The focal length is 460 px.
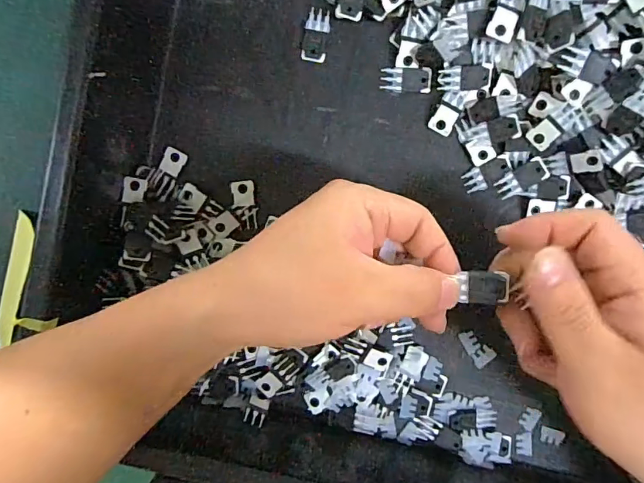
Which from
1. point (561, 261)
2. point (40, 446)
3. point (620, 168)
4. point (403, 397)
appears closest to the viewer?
point (561, 261)

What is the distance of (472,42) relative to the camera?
28.2cm

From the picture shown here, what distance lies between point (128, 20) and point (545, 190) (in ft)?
0.936

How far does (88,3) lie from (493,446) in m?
0.373

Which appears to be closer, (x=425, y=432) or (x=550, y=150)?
(x=550, y=150)

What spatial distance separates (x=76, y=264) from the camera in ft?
0.936

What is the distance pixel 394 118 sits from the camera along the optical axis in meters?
0.310

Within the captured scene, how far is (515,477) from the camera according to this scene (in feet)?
1.027

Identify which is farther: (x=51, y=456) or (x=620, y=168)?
(x=620, y=168)

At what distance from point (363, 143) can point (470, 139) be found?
0.072 m

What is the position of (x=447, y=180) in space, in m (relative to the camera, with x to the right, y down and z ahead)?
(0.087, -0.042, 0.312)

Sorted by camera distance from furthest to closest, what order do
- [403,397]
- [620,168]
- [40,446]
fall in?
[403,397], [620,168], [40,446]

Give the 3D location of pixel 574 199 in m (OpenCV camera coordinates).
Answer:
(0.167, -0.028, 0.293)

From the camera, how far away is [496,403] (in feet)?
1.034

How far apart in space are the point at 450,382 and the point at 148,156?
0.261m

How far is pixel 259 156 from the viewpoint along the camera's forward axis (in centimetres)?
32.2

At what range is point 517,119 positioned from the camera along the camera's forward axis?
290 mm

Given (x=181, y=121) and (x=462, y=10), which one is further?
(x=181, y=121)

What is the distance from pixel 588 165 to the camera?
0.278 m

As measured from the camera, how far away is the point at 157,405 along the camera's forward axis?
0.755 ft

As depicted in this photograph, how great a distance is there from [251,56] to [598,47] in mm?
220

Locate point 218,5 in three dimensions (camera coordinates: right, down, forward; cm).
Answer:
(-6.9, -16.0, 31.9)

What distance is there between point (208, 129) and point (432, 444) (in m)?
0.269
